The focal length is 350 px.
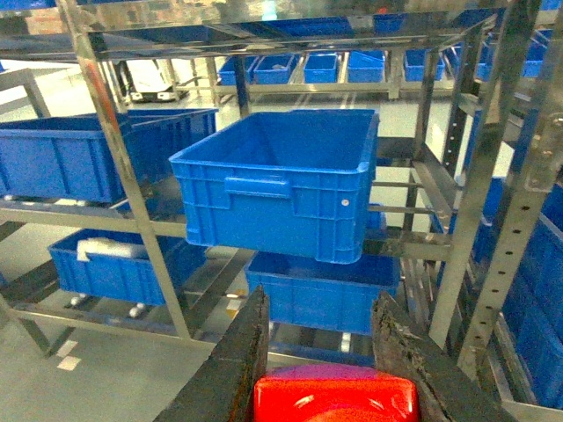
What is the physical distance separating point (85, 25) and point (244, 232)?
43.3cm

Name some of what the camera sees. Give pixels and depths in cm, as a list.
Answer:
- red block (334, 396): 6.5 cm

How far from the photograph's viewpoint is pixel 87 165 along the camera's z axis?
0.826 m

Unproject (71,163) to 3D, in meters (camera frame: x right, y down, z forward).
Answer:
(-0.512, -0.135, 0.833)

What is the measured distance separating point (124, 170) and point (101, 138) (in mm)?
150

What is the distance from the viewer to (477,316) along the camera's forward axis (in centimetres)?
76.7

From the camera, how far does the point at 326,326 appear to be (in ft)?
3.333

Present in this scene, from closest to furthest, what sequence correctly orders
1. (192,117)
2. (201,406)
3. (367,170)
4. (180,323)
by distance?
(201,406) < (367,170) < (180,323) < (192,117)

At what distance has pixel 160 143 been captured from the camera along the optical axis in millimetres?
1020

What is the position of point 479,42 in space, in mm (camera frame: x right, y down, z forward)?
(560, -517, 1017)

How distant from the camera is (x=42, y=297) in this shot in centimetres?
127.0

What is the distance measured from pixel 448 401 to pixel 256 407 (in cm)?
3.9

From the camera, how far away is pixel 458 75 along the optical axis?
1.068 m

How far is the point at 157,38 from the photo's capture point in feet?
2.311

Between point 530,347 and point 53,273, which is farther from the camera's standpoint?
point 53,273

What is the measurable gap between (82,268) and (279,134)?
786mm

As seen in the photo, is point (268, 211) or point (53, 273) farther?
point (53, 273)

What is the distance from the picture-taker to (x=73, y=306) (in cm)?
116.9
